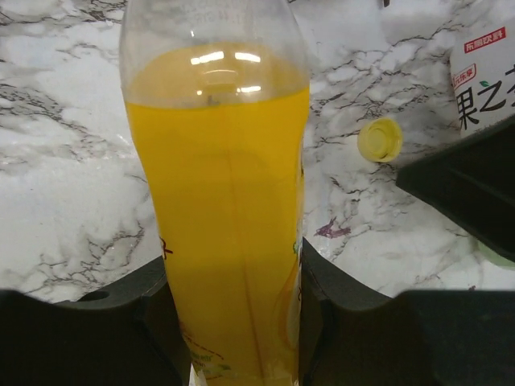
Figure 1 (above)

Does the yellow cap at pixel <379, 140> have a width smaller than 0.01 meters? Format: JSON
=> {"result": false}
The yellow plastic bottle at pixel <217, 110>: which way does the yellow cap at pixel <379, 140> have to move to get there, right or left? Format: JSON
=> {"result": "left"}
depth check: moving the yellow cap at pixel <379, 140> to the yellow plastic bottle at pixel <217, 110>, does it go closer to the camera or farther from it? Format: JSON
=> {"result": "closer"}
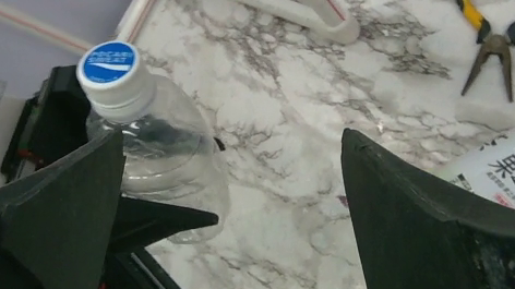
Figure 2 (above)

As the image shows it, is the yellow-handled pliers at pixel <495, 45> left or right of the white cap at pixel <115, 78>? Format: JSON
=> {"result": "right"}
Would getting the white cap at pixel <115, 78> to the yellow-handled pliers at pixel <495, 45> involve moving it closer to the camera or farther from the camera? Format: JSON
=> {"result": "farther"}
